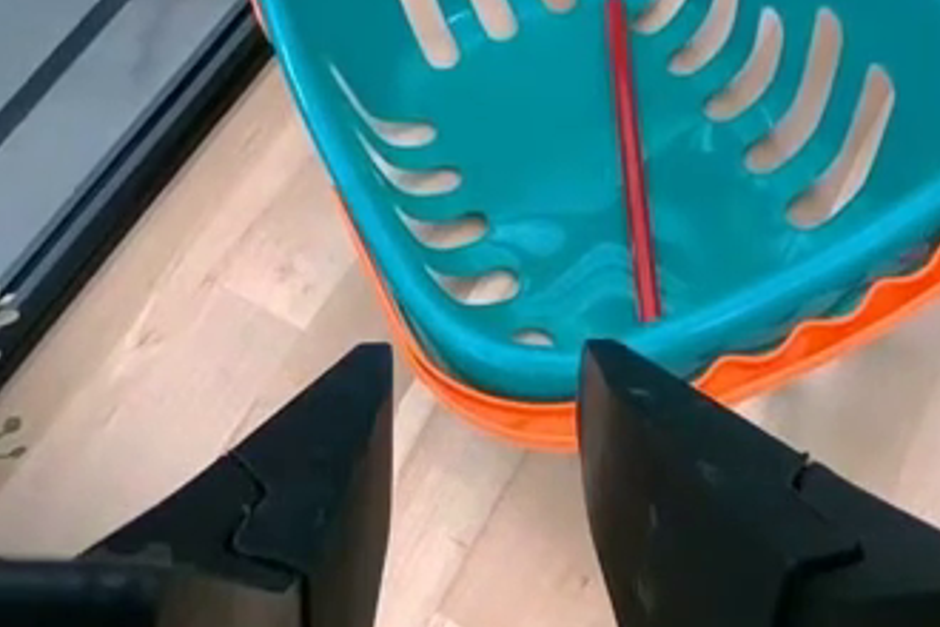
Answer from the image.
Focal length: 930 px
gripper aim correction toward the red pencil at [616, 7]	Right: 0.07 m, up: 0.01 m.
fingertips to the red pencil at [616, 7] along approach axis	0.28 m.
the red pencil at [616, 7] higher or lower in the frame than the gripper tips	Higher.
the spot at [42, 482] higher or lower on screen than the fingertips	Lower.
